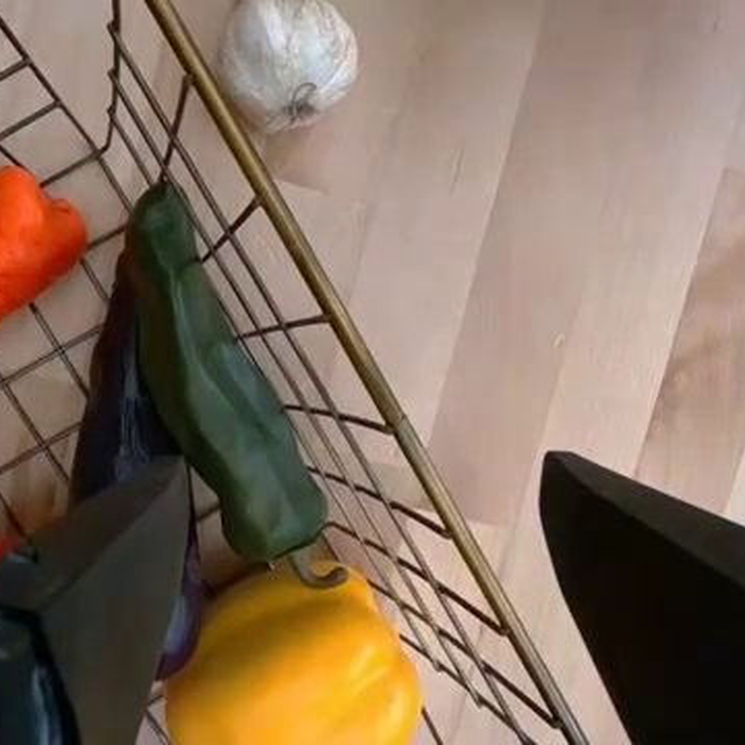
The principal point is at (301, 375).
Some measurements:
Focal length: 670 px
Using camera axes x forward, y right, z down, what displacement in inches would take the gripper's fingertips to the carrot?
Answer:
4.3, -4.1, -2.4
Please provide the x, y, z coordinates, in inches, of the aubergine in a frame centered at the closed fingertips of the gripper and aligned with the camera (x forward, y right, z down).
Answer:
4.0, -2.6, 0.1
